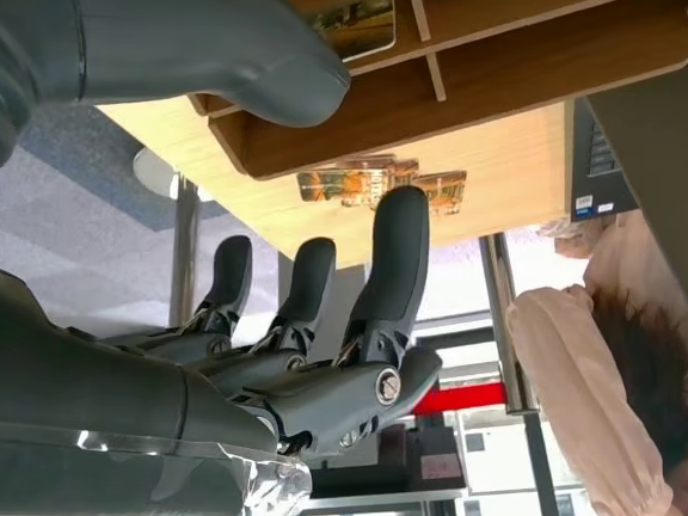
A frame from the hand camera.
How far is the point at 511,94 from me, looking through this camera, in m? 0.213 m
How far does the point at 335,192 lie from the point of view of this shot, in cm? 52.7 cm
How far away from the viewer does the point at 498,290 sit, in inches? 46.7 in
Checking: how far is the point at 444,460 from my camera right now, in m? 1.024 m
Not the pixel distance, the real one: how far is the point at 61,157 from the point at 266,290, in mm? 1387 mm
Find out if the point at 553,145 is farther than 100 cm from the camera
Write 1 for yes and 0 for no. 0
